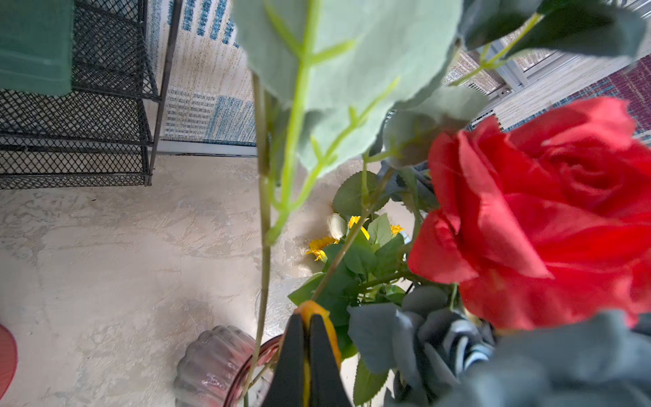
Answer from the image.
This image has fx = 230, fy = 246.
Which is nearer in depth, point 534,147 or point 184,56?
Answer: point 534,147
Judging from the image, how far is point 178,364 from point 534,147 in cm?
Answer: 37.9
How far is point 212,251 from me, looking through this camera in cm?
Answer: 36.8
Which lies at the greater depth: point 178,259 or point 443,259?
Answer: point 178,259
